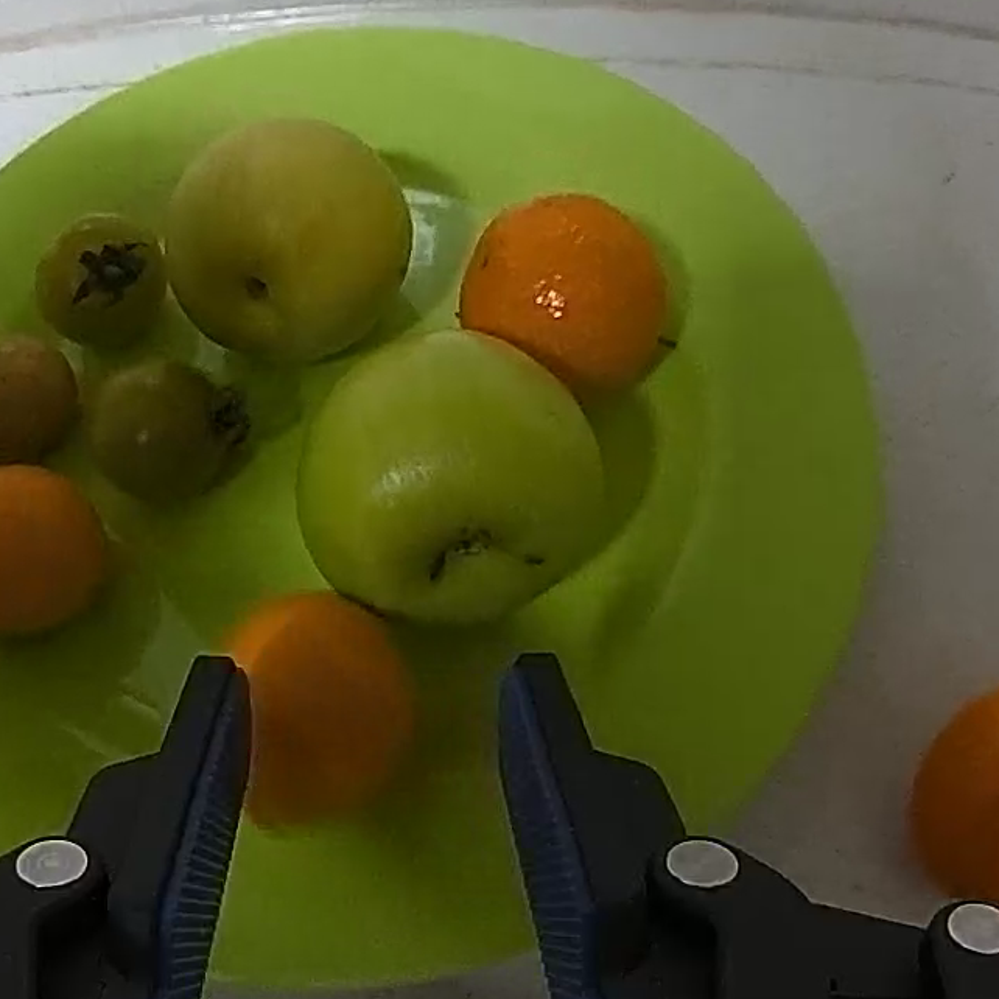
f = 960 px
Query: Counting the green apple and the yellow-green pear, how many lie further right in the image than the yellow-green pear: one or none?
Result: one
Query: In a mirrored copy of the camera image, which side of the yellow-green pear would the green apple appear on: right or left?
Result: left
